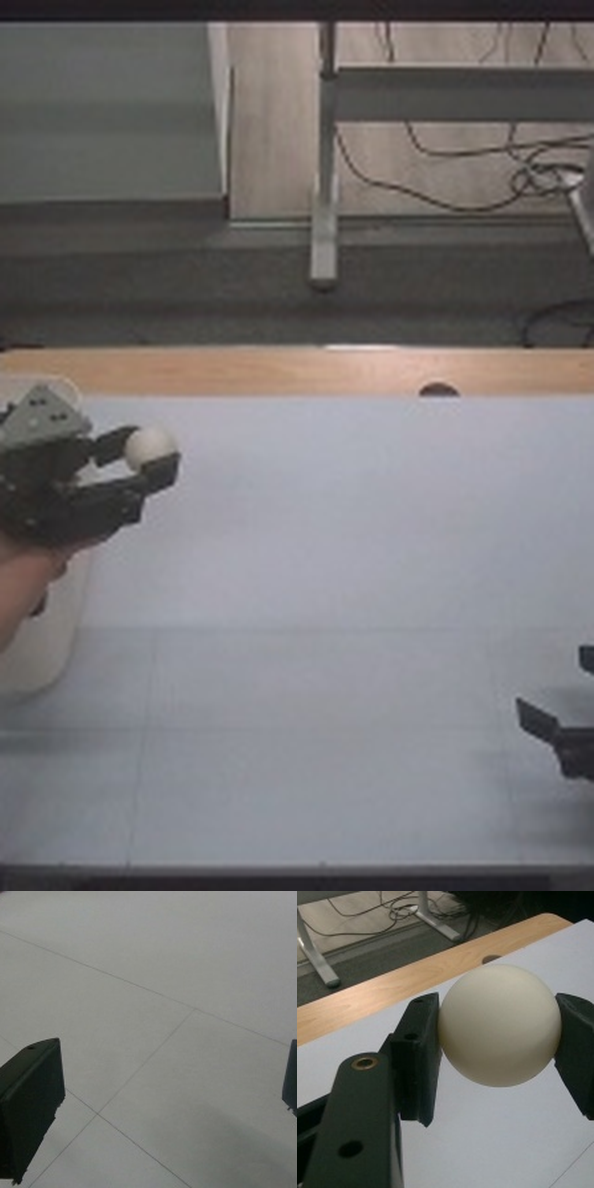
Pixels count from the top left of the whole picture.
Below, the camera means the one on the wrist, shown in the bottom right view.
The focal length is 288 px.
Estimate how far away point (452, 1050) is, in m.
0.104
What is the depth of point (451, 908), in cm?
213.0
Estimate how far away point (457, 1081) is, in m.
0.326
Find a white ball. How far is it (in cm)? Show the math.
Pixel: (500, 1025)
Edge pixels: (499, 964), (499, 1086)
Span in the image = 1086 − 964 = 122 px
Physical span ≈ 4.5 cm
Depth = focal length × physical span ÷ span in the image = 288 × 4.5 ÷ 122 = 10.6 cm
